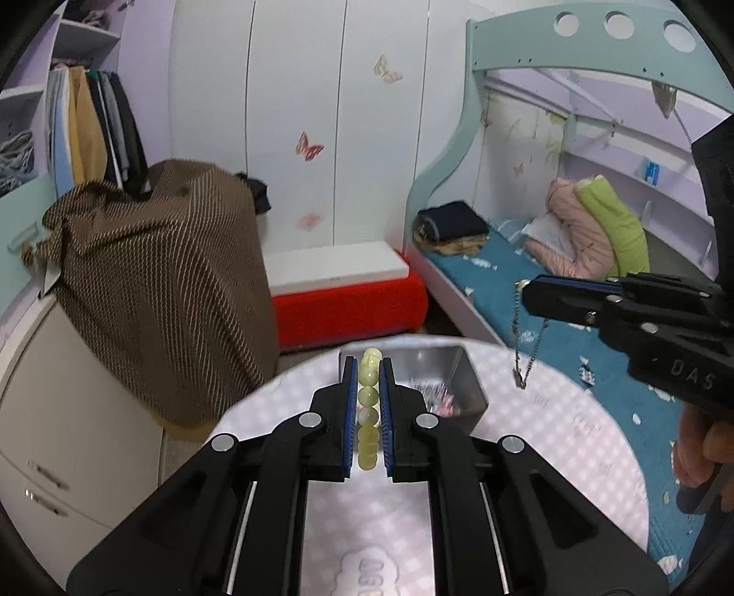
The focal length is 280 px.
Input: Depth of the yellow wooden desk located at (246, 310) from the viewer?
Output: I don't see a yellow wooden desk.
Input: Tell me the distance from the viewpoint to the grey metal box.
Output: The camera is 0.297 metres from the grey metal box.
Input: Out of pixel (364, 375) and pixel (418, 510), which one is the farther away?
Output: Pixel (418, 510) is more distant.
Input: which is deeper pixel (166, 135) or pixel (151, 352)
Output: Pixel (166, 135), it's more distant.
